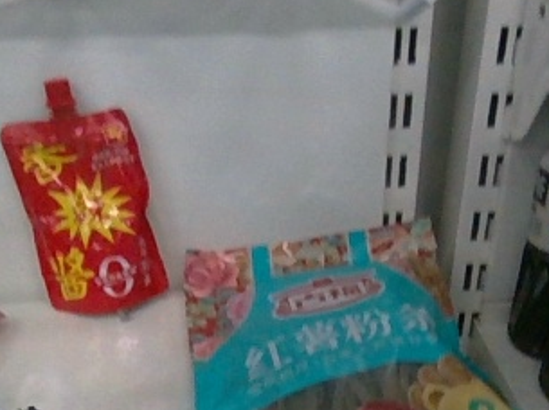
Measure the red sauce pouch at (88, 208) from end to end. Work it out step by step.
Physical size: about 17.3 cm
Endpoints: (50, 82), (120, 310)
Apparent size = sqrt((120 - 50)^2 + (310 - 82)^2) = 239 px
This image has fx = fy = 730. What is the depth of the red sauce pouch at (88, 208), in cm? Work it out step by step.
Depth = focal length * physical size / apparent size = 730 * 17.3 / 239 = 52.8 cm
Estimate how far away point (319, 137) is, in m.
0.553
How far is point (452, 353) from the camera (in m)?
0.438
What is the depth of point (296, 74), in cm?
52.4
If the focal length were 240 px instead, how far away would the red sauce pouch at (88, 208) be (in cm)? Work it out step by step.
Depth = focal length * physical size / apparent size = 240 * 17.3 / 239 = 17.4 cm
